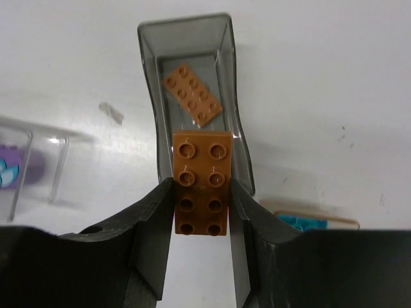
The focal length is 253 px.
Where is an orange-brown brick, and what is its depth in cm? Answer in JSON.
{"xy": [202, 181], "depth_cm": 13.6}
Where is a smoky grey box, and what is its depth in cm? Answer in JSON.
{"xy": [192, 38], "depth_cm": 23.9}
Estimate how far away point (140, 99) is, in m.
0.273
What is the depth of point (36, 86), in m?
0.267
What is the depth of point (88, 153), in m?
0.270
